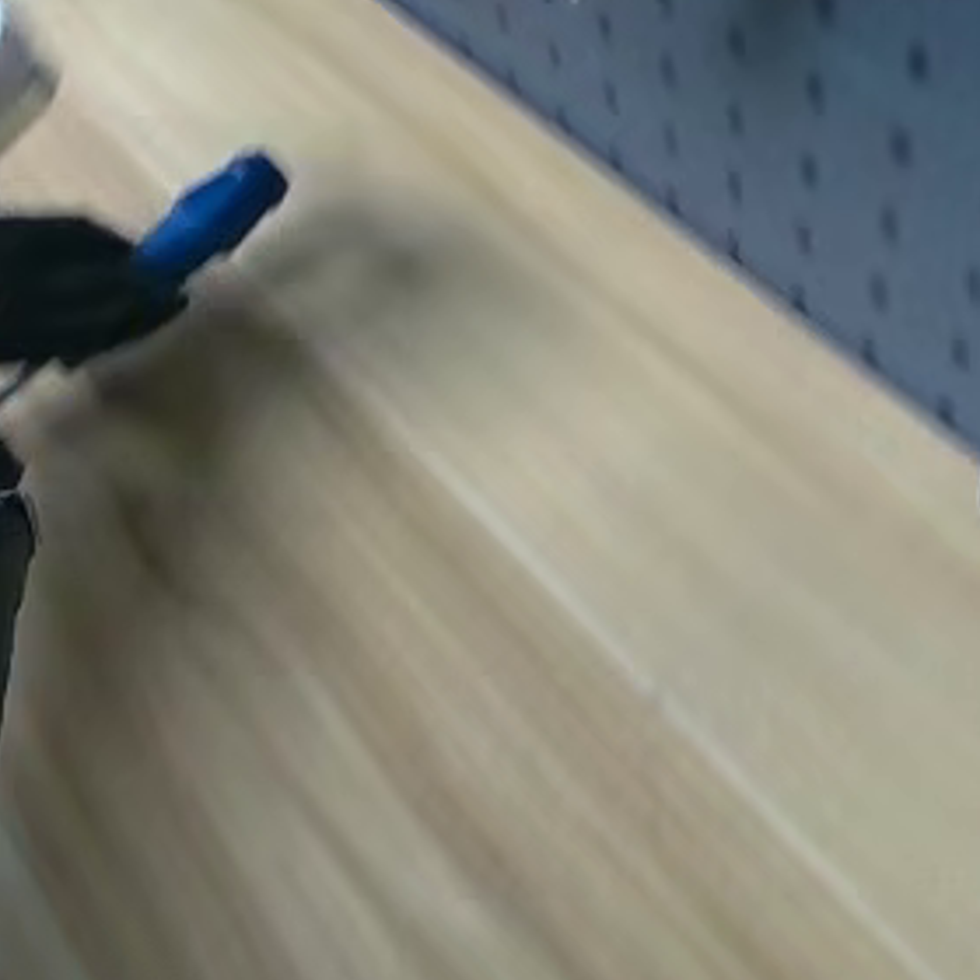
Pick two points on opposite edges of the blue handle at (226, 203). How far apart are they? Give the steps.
Physical size ~ 4.6 cm
Endpoints: (156, 274), (272, 157)
Size in pixels = sqrt((272 - 156)**2 + (274 - 157)**2) = 165 px
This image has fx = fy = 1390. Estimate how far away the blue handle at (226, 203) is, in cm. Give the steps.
Distance = focal length * physical size / size in pixels = 1390 * 4.6 / 165 = 38.8 cm
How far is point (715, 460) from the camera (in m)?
0.344
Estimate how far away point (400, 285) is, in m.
0.398
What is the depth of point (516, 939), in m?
0.289
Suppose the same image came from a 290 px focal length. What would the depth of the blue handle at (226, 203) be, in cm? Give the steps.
Distance = focal length * physical size / size in pixels = 290 * 4.6 / 165 = 8.1 cm
